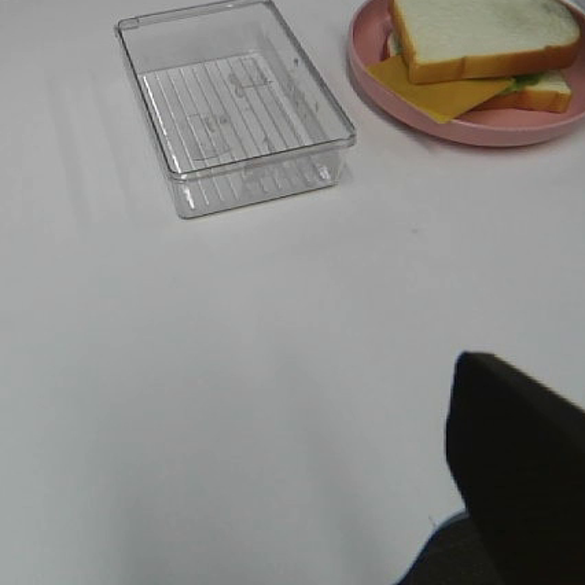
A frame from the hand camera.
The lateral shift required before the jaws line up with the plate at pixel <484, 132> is 0.21 m right.
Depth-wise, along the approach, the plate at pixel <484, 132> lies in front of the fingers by 0.38 m.
